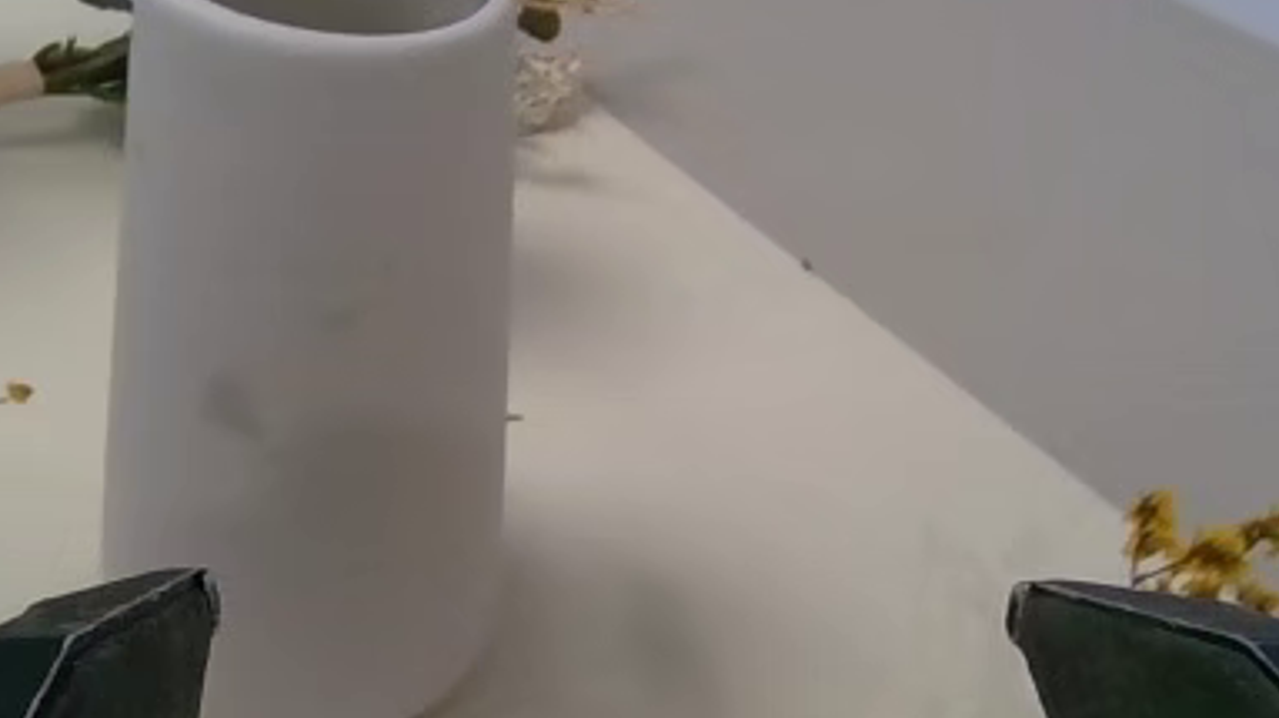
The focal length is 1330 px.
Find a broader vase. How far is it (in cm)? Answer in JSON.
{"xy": [312, 282], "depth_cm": 19.5}
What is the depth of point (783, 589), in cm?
32.0
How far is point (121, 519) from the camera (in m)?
0.233
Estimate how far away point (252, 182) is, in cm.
18.7
